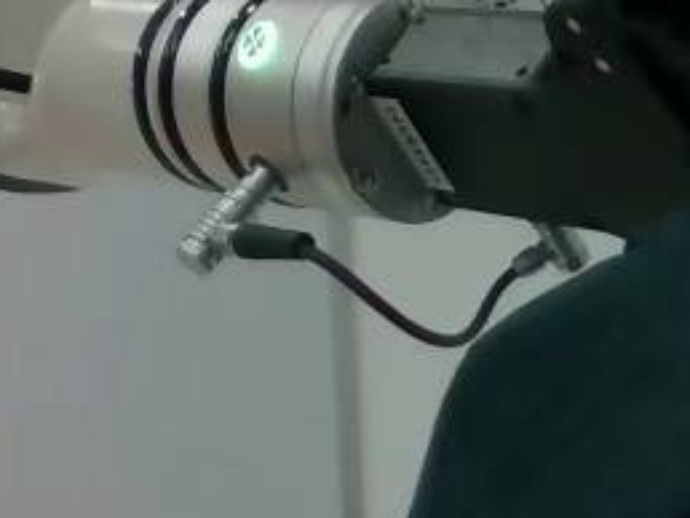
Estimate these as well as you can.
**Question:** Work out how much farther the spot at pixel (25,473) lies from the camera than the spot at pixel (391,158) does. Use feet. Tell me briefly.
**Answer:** Close to 3.0 feet.

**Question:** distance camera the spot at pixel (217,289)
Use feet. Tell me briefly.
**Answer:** Roughly 4.4 feet.

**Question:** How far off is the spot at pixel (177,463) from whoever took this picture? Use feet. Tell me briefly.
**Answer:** Its depth is about 4.4 feet.

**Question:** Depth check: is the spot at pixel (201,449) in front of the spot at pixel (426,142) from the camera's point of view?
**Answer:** no

